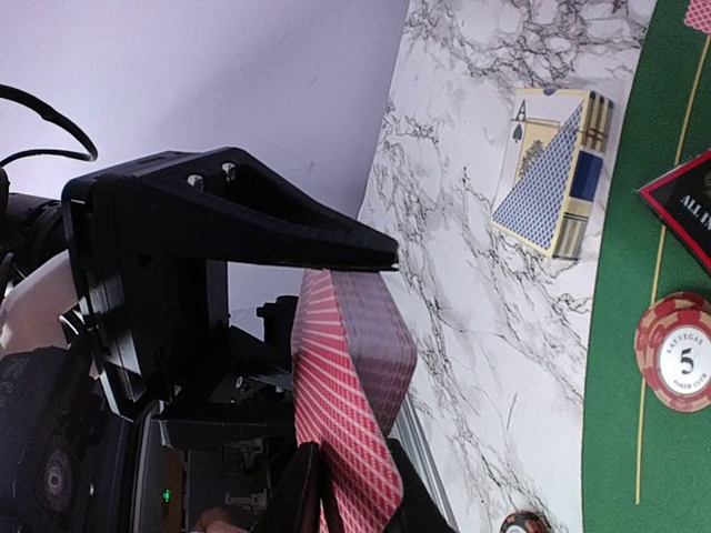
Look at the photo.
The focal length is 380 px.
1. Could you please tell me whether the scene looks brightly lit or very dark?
Brightly lit
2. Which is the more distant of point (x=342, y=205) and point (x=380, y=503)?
Point (x=342, y=205).
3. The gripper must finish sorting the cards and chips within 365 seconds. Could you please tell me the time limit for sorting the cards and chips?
The time limit is 365 seconds.
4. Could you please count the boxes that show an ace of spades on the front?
One
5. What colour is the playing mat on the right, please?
Green
